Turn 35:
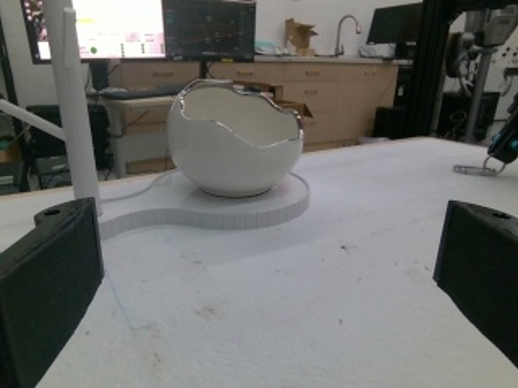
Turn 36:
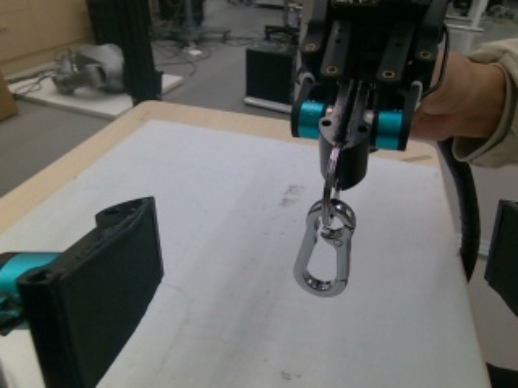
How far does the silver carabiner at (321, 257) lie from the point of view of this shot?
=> ~0.39m
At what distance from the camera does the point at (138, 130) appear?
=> ~0.61m
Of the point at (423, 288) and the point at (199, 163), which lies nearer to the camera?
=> The point at (423, 288)
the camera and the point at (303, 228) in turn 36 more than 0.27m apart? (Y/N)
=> Y
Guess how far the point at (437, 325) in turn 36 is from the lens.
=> ~0.32m
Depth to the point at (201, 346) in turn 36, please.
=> ~0.30m
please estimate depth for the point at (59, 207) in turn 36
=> ~0.45m
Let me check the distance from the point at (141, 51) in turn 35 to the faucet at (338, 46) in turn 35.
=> ~2.19m
